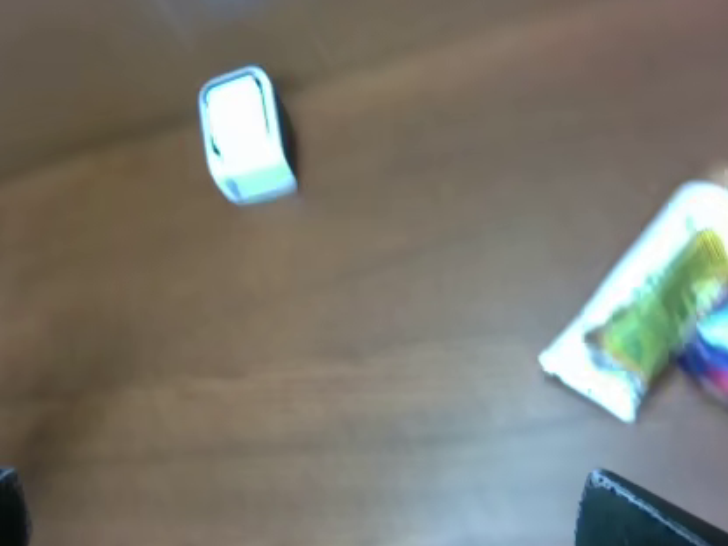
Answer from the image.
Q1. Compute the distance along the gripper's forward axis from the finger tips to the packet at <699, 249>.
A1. 11.4 inches

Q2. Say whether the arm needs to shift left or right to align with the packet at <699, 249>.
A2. right

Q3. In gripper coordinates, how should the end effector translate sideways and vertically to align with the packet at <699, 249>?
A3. right 10.6 inches and down 2.4 inches

